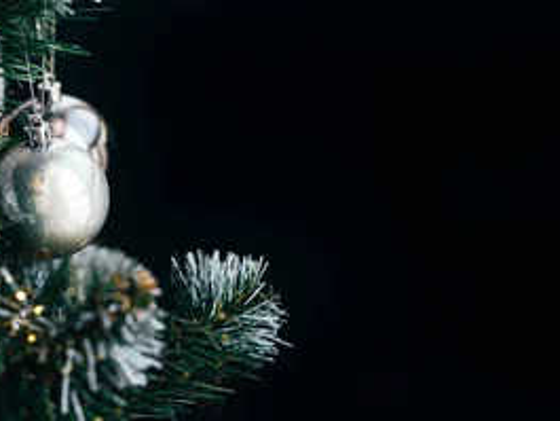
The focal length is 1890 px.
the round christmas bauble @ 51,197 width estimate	6.0 cm
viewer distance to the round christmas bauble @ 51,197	94.2 cm
